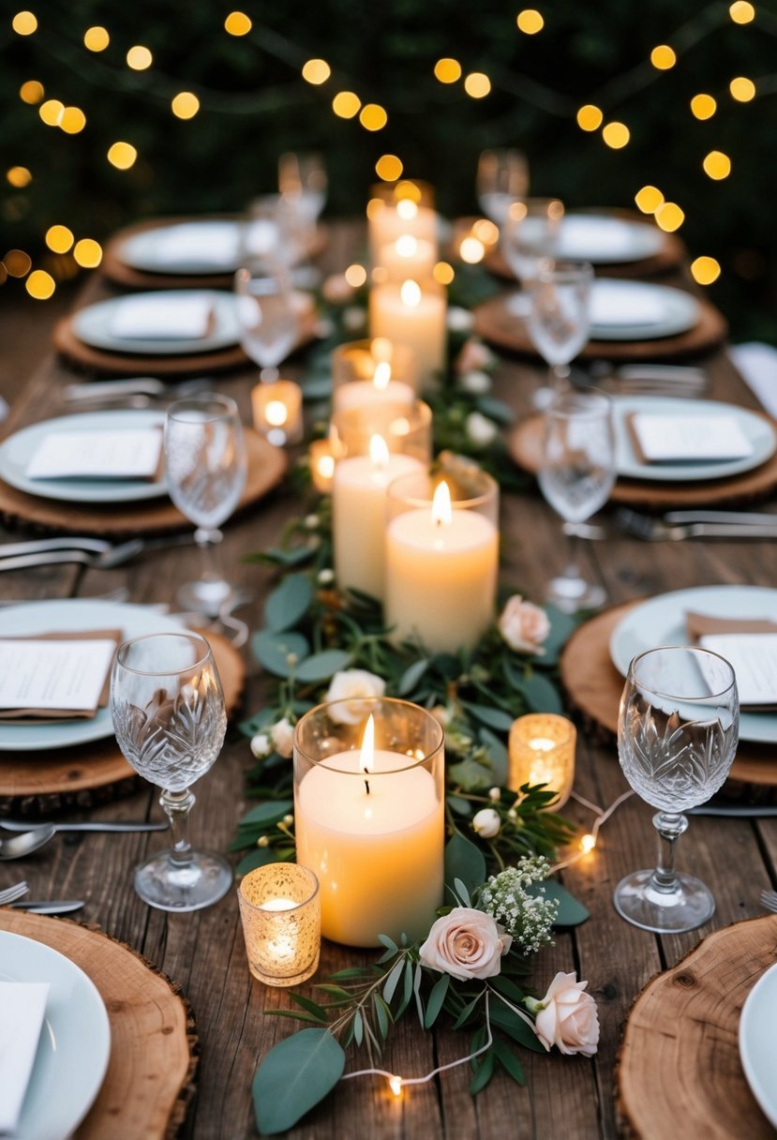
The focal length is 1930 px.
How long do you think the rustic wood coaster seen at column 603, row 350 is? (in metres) close to 0.30 m
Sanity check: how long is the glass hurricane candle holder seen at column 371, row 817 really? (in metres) Maybe 0.16 m.
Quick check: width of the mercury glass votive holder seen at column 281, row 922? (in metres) My estimate is 0.05 m.
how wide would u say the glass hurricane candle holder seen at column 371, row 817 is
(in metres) My estimate is 0.10 m.
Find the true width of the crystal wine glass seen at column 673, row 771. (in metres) Probably around 0.07 m.
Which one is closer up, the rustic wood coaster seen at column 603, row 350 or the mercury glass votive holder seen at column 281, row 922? The mercury glass votive holder is the nearer one.
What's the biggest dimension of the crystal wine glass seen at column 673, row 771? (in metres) It measures roughly 0.19 m.
